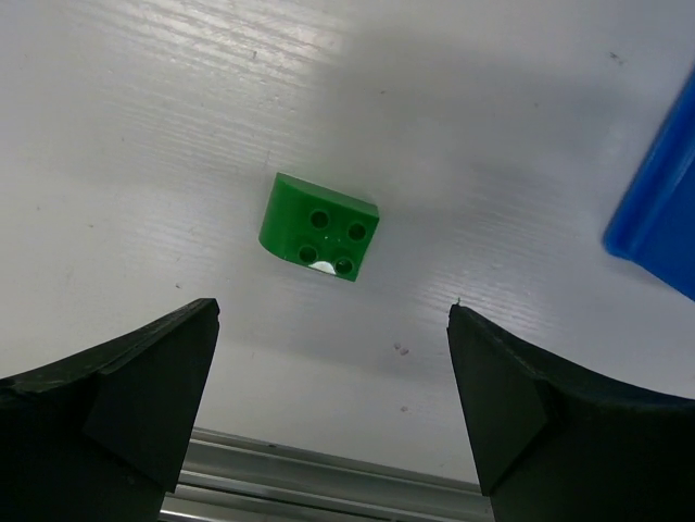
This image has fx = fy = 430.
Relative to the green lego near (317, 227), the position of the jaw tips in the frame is lower.
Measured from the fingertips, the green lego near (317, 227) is 4.2 cm away.
